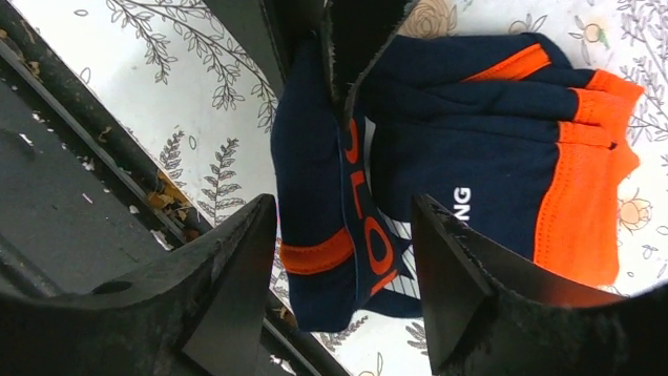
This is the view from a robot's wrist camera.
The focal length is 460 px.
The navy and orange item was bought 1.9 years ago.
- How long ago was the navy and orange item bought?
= It was bought 1.9 years ago.
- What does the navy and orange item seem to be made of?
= Soft fabric
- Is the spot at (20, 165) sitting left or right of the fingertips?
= left
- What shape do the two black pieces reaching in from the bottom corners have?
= They taper, getting narrower toward their tips.
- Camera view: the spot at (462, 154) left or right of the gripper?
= right
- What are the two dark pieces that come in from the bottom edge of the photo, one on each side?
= They are the fingers of the gripper.
